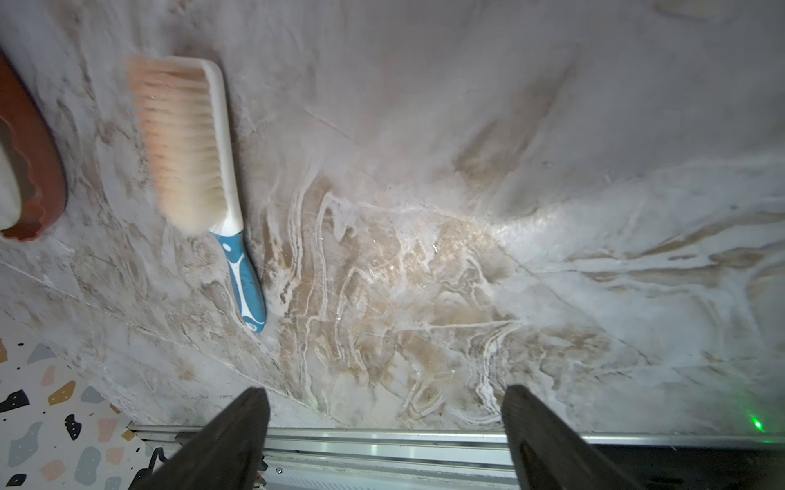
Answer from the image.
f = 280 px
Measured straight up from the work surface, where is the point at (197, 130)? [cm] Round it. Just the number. 2
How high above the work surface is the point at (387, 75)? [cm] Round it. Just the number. 0
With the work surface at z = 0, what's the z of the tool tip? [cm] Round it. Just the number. 8
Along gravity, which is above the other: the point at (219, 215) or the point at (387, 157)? point at (219, 215)
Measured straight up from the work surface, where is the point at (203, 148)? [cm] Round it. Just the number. 2
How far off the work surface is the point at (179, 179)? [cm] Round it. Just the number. 3
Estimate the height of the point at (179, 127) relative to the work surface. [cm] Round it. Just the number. 3
